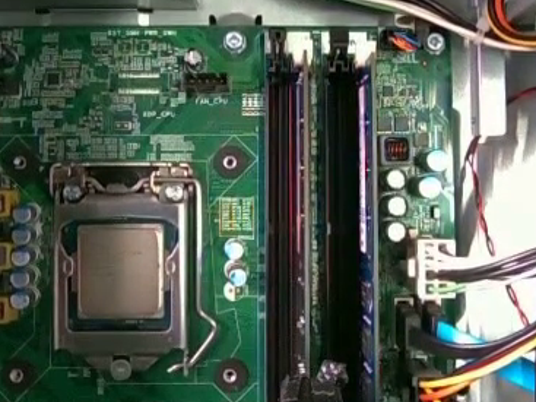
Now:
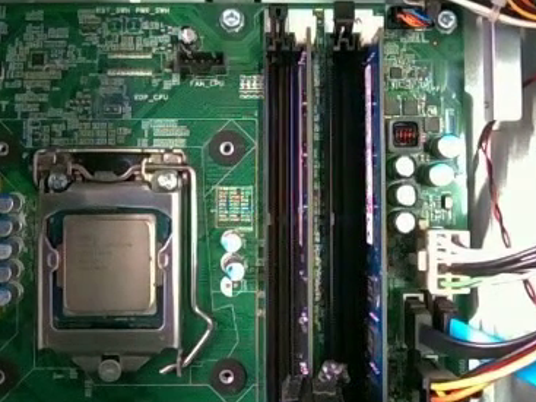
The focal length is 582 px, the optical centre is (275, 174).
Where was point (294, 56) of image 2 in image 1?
[292, 76]
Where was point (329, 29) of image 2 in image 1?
[325, 51]
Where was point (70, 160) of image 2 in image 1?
[84, 173]
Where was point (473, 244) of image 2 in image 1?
[459, 252]
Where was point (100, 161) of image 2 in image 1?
[111, 174]
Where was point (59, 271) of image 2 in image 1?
[73, 277]
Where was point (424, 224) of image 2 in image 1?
[414, 233]
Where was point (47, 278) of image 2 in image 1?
[62, 283]
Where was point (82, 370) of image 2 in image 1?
[94, 369]
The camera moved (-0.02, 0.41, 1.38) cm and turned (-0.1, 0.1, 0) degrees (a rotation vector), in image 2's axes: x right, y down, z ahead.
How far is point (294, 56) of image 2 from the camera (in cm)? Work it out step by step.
In image 1: (292, 76)
Lens distortion: small
Without the rotation = (292, 76) rotated by (0.1, -0.1, 0) degrees = (291, 75)
Shift in y = 75 - 56 = 19 px
Pixels from centre = 75 - 174 = -99 px
Depth = (focal length * move down - pixels from centre * move ahead) / shift = (582 * 0.41 - (-99) * 1.38) / 19 = (238.62 - (-136.62)) / 19 = 375.24 / 19 = 19.7 cm
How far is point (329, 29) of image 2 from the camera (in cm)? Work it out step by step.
In image 1: (325, 51)
Lens distortion: small
Without the rotation = (325, 51) rotated by (0.1, -0.1, 0) degrees = (324, 50)
Shift in y = 50 - 29 = 21 px
Pixels from centre = 50 - 174 = -124 px
Depth = (focal length * move down - pixels from centre * move ahead) / shift = (582 * 0.41 - (-124) * 1.38) / 21 = (238.62 - (-171.12)) / 21 = 409.74 / 21 = 19.5 cm
